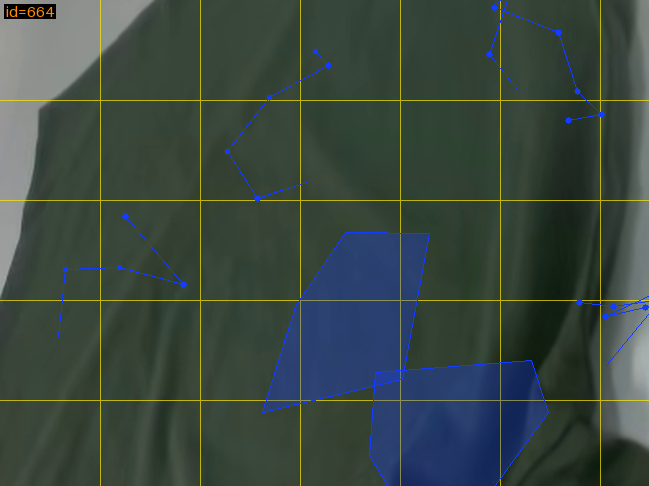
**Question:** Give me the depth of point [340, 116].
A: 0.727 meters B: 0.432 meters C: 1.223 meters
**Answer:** B

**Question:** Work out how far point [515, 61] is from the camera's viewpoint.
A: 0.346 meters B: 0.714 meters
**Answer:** A

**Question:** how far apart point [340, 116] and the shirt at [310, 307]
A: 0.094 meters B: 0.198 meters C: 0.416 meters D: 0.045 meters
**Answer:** A

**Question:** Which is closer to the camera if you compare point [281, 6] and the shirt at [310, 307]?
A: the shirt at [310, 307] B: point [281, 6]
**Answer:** A

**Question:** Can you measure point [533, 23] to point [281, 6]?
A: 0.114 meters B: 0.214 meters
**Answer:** B

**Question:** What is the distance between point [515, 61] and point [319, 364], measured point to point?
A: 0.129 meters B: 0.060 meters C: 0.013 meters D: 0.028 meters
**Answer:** A

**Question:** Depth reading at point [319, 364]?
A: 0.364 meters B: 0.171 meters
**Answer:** A

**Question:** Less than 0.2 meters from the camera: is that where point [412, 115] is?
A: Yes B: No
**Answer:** B

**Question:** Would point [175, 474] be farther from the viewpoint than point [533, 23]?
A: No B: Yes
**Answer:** B

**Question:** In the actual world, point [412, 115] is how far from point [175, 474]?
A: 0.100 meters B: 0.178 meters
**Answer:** B

